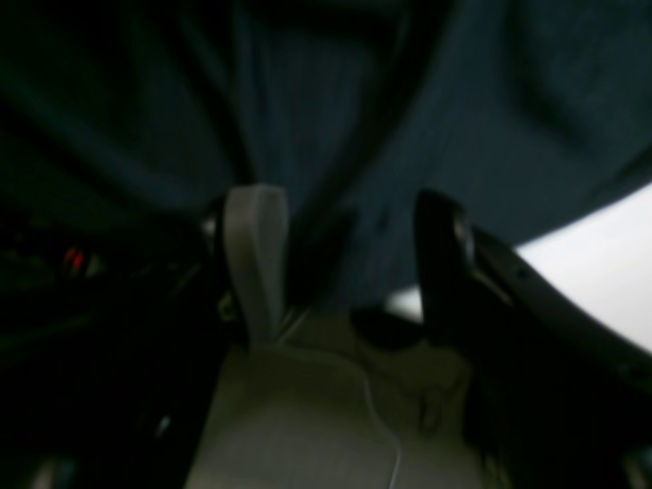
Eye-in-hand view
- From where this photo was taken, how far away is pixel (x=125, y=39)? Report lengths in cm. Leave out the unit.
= 12.8
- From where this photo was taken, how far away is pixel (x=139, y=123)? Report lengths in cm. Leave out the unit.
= 13.0
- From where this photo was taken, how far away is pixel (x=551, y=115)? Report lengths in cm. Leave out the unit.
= 13.4
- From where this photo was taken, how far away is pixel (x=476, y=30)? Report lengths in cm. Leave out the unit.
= 13.8
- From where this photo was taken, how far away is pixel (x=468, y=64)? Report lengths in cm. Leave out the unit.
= 13.9
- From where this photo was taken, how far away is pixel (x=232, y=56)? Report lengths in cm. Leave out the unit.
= 13.0
